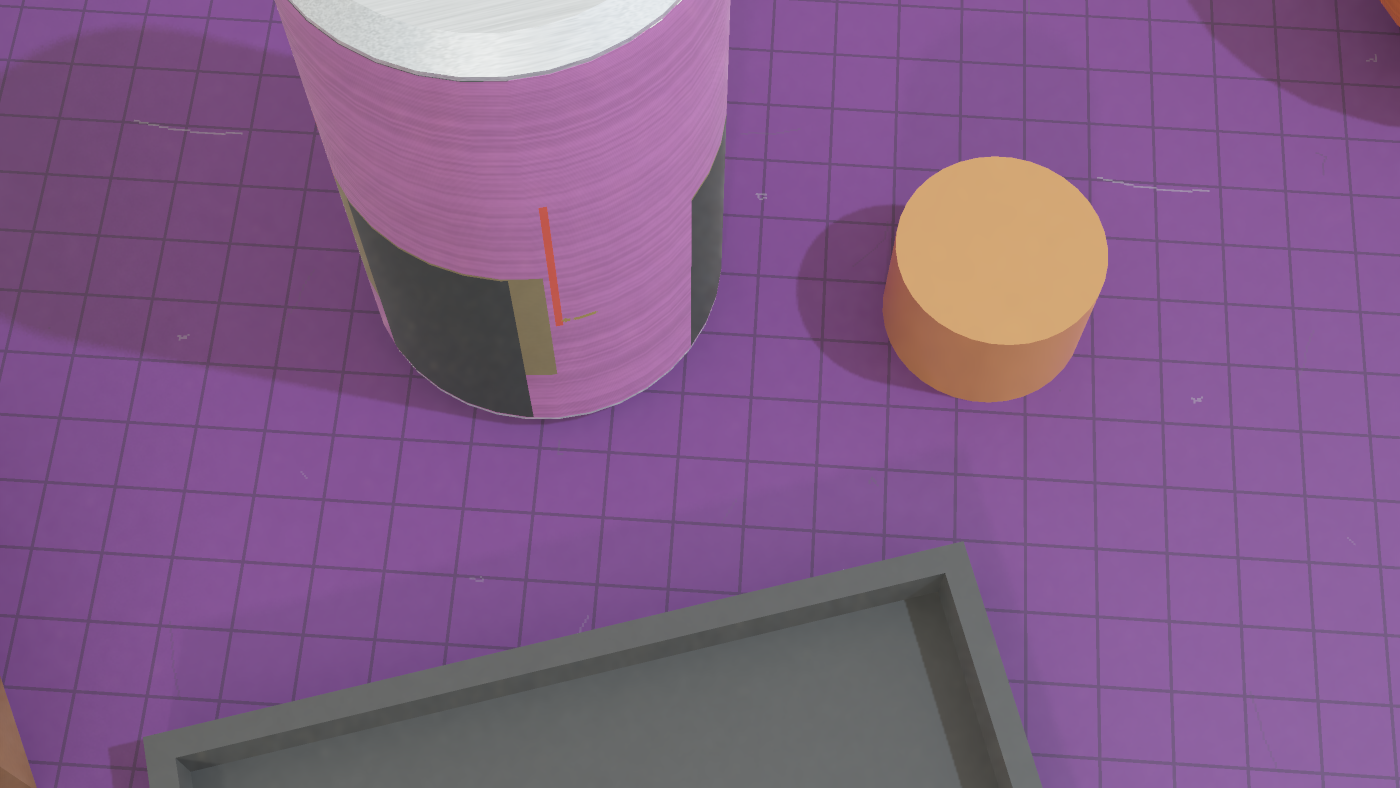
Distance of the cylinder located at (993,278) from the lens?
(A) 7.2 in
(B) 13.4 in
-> B
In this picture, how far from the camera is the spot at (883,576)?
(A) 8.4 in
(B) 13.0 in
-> B
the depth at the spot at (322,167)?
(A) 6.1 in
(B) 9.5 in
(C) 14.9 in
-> C
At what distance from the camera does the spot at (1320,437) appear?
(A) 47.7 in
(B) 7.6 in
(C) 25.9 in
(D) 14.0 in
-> D
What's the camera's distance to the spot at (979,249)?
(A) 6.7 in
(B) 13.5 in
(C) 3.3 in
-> B
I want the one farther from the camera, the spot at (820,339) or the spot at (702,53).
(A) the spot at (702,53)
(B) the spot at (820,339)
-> B
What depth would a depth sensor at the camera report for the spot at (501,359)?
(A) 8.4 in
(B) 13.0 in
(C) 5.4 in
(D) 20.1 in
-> B
